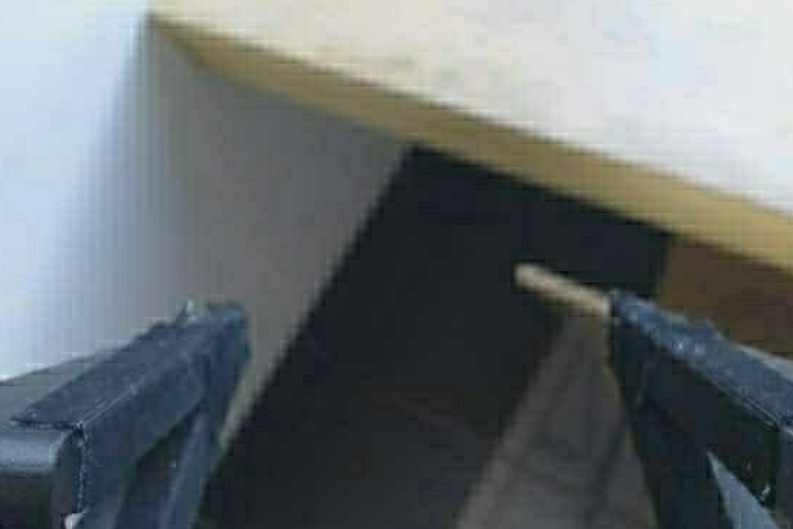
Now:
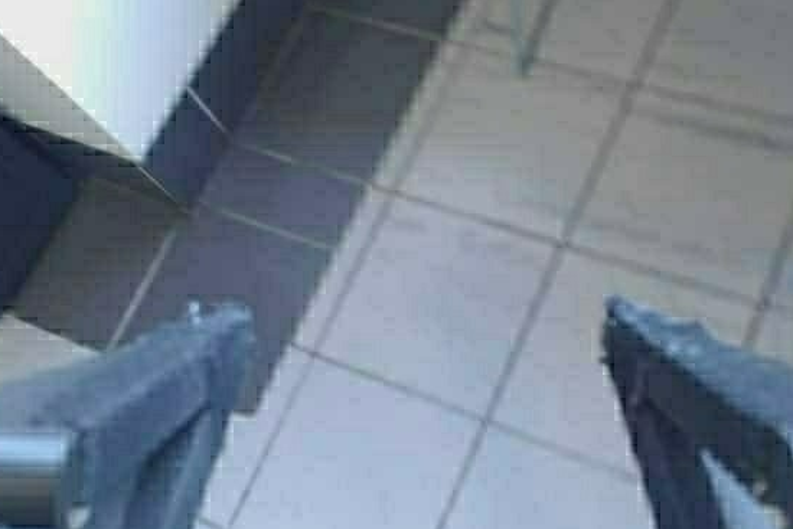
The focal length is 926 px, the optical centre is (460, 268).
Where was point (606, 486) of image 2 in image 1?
out of view
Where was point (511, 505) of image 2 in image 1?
out of view
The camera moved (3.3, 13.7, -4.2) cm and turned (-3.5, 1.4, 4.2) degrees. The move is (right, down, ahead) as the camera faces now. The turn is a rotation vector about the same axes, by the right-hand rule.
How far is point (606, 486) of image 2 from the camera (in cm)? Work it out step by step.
In image 1: out of view, so can't triangulate
Depth by eye: about 123.6 cm
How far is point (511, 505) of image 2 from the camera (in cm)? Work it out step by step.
In image 1: out of view, so can't triangulate
Depth by eye: about 125.4 cm
